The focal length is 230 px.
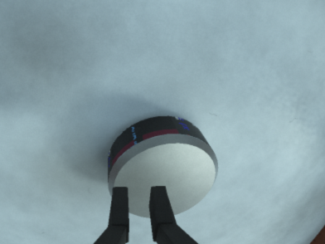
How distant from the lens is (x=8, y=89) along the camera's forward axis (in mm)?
136

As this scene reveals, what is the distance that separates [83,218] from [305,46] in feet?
0.905

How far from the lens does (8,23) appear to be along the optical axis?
11.5 centimetres

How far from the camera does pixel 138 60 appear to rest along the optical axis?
150mm

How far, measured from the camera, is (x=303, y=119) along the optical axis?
213 mm

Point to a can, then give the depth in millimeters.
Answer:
(162, 162), 151 millimeters

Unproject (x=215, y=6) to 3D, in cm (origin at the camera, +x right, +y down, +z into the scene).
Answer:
(4.0, -7.9, 14.2)

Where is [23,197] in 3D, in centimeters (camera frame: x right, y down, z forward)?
(-13.5, 7.8, 18.8)

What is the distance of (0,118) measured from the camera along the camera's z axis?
0.475ft

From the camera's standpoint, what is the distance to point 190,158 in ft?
0.509

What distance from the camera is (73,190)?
194 millimetres

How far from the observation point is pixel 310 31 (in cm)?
16.6
